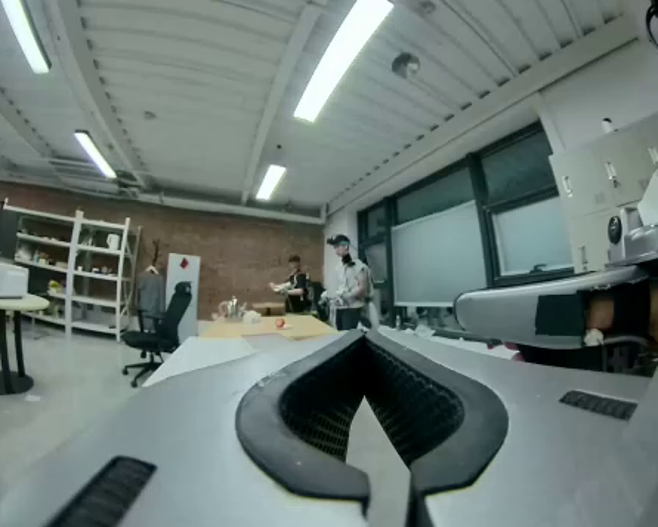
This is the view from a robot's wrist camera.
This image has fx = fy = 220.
Q1. I'd like the distance from the camera to the spot at [240, 247]. (Unit: metres) Leave out the unit.
A1. 4.50

Q2. What's nearer the camera in this picture, the spot at [311, 206] or the spot at [190, 181]?
A2. spot at [190, 181]

Q3. In this picture, how far from the camera is the spot at [500, 145]? (Unit: metres) Leave out the unit.
A3. 1.80

Q4. Please estimate how far the spot at [500, 145] lies from the spot at [240, 247]. (Unit: metres) Leave out the unit.
A4. 4.68

Q5. Now find how far the spot at [534, 133] is from the spot at [209, 336]. (Unit: metres) Leave out the unit.
A5. 3.37

Q6. I want to know how far the spot at [160, 172] is from the camera. (Unit: metres) Leave out the unit.
A6. 3.32

